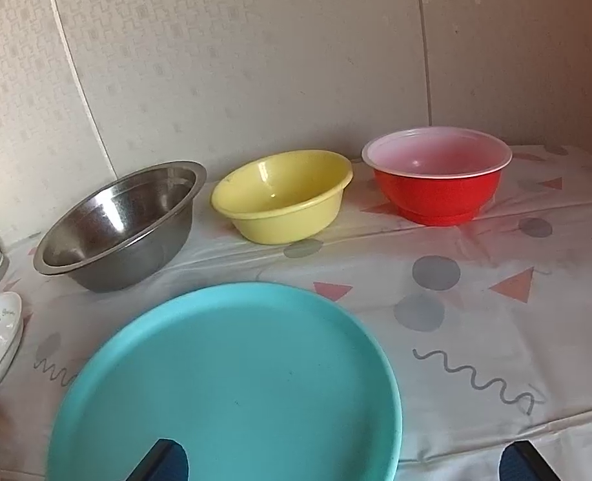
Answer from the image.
Measured from the camera, the surface at <267, 124> is 45.7 centimeters away.
The distance between the lens and the surface at <317, 322> is 22.5 centimeters.
The distance between the lens and the surface at <303, 66> is 42.0 centimeters.
Of the surface at <196, 390> and the surface at <108, 228>, the shallower in depth is the surface at <196, 390>.
